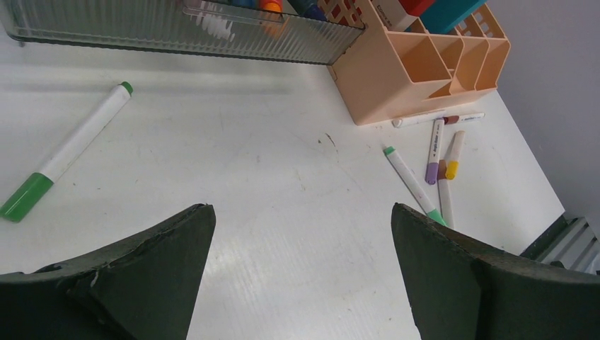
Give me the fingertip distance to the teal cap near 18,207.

about 7.0 inches

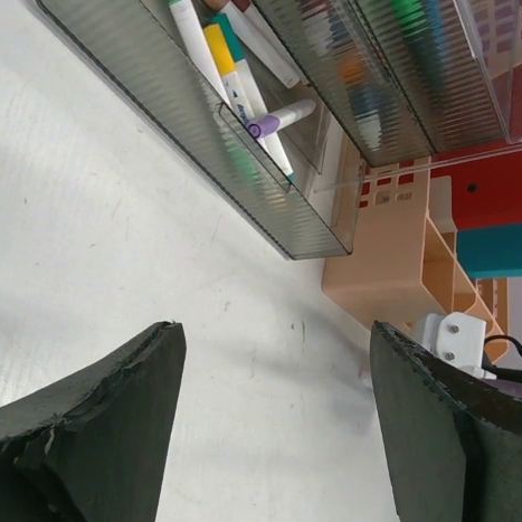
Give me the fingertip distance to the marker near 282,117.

about 9.3 inches

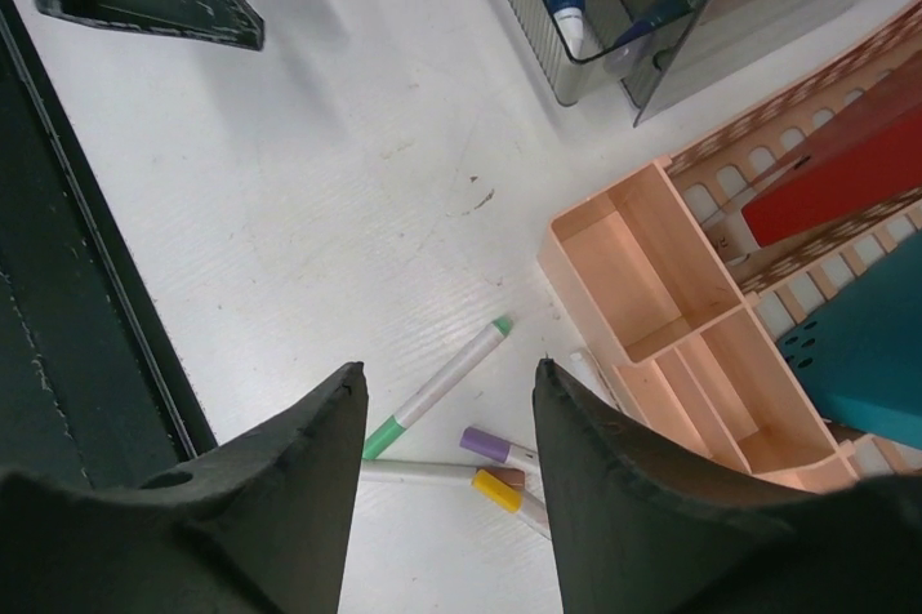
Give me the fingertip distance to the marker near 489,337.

about 8.1 inches

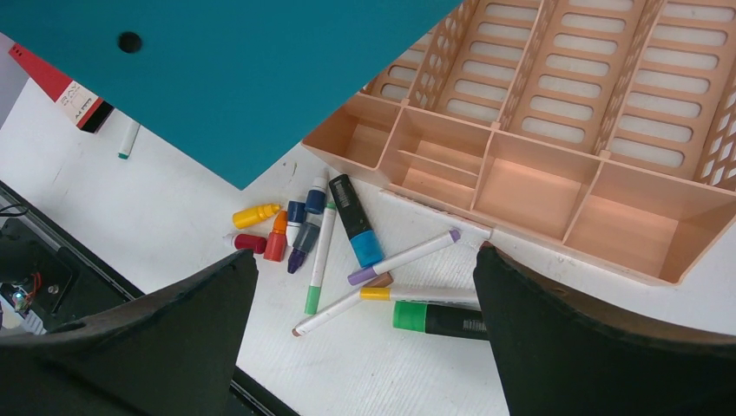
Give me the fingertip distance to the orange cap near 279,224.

about 11.6 inches

